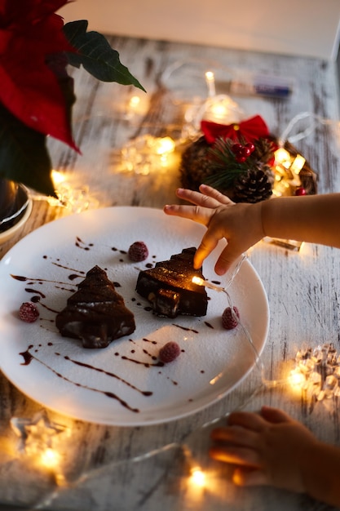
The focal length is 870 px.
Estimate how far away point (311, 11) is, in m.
1.116
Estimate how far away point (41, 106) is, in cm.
70.0
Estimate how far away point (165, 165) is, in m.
0.984
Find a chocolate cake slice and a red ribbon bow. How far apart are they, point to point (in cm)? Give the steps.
Chocolate cake slice: pixel (95, 313), depth: about 77.5 cm
Red ribbon bow: pixel (236, 130), depth: about 95.6 cm
Difference across the image: about 23.3 cm
Depth difference = 95.6 - 77.5 = 18.1 cm
Straight-line distance = sqrt(difference across the image^2 + depth difference^2) = sqrt(23.3^2 + 18.1^2) = 29.5 cm
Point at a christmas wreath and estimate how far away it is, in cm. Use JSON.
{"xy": [241, 162], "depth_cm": 90.4}
